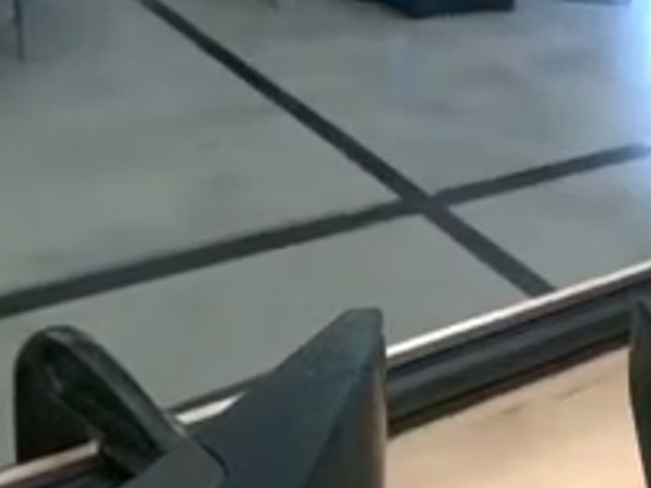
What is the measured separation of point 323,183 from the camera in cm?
243.3

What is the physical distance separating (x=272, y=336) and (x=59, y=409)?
5.140 ft

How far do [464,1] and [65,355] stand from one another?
10.856 ft

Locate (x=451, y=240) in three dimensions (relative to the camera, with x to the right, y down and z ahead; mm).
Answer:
(278, -10, 2238)

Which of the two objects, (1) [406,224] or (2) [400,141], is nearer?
(1) [406,224]

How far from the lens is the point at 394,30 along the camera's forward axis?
3413 millimetres

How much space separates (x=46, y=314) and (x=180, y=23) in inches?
65.09

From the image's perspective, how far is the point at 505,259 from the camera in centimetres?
216.5

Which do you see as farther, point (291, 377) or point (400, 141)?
point (400, 141)

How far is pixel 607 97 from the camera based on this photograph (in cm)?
302.5

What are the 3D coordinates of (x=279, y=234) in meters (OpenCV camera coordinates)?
(-0.092, -0.024, 2.207)

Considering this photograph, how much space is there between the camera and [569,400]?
15.04 inches

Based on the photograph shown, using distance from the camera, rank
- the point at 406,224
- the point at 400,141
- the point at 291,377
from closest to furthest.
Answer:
the point at 291,377, the point at 406,224, the point at 400,141

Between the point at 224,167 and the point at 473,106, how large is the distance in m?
0.814

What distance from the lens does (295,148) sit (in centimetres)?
258.1

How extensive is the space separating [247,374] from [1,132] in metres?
1.116

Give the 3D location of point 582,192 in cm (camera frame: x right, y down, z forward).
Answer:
(62.0, -12.5, 244.3)

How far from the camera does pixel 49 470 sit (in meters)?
0.323

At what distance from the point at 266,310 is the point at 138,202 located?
1.637ft

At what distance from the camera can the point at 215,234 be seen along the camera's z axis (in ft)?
7.203

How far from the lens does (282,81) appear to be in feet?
9.640

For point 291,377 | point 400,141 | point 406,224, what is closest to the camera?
point 291,377
